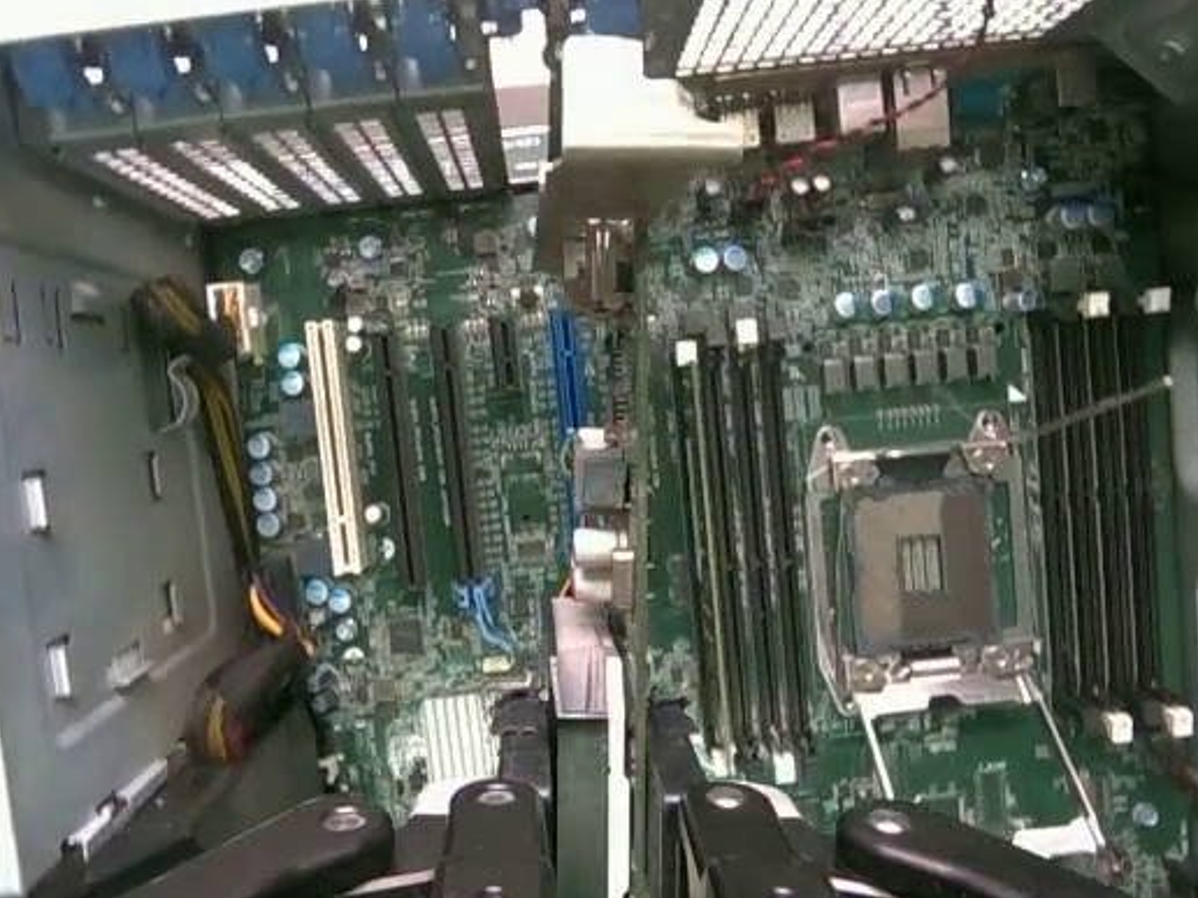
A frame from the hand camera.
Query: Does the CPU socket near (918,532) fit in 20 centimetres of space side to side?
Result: Yes.
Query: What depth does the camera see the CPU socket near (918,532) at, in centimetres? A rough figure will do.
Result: Estimated at 32 centimetres.
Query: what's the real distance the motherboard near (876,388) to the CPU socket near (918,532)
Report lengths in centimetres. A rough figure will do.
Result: That's roughly 5 centimetres.
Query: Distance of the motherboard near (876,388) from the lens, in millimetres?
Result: Its depth is about 315 millimetres.
